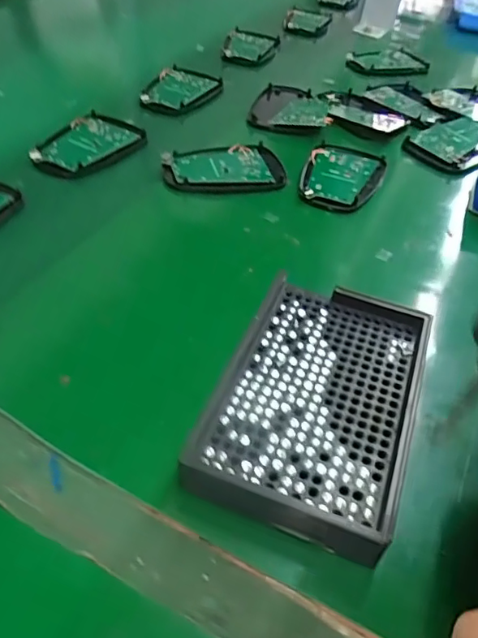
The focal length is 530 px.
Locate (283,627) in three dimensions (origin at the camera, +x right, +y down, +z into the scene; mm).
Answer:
(17, 115, 200)

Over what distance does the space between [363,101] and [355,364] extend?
14.49 inches

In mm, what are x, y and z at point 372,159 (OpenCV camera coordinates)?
(115, -138, 453)

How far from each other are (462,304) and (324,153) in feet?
0.621

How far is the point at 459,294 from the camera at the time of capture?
0.345 meters

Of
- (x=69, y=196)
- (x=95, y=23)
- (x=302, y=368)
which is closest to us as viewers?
(x=302, y=368)

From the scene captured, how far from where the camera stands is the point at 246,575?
0.702 ft

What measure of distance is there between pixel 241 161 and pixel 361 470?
0.287 meters

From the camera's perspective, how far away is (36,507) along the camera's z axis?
228mm

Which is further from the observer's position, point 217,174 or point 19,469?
point 217,174

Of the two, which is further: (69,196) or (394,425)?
(69,196)

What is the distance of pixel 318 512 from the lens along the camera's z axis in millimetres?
210

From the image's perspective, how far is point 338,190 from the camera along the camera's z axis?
0.414m

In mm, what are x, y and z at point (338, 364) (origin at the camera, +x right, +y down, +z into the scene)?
(52, 23, 276)

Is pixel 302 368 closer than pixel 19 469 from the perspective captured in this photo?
No

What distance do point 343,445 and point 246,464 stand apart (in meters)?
0.046

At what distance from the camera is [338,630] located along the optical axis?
7.99 inches

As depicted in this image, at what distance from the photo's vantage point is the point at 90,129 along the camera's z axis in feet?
1.499

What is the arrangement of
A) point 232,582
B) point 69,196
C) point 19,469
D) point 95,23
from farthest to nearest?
1. point 95,23
2. point 69,196
3. point 19,469
4. point 232,582

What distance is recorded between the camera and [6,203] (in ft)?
1.228

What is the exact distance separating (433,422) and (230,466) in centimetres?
11.2

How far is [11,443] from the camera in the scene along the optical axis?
249 mm

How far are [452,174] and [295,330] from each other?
0.868 feet
